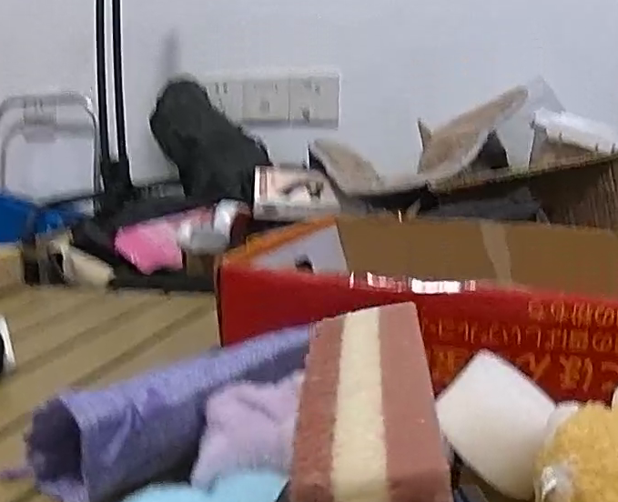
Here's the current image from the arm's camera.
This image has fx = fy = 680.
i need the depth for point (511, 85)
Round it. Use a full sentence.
From the lens, point (511, 85) is about 1.07 m away.
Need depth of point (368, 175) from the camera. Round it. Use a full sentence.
As far as I can tell, point (368, 175) is 0.80 m from the camera.
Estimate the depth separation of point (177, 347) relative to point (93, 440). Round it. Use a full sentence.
Subtracting the depth of point (93, 440) from that of point (177, 347) gives 0.25 m.
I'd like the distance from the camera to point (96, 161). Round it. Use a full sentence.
Point (96, 161) is at a depth of 1.28 m.
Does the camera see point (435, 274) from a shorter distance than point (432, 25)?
yes
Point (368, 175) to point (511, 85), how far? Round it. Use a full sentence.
Going straight from point (368, 175) to point (511, 85) covers 0.42 m.
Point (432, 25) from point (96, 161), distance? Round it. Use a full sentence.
Between point (432, 25) and point (96, 161), the distance is 0.67 m.
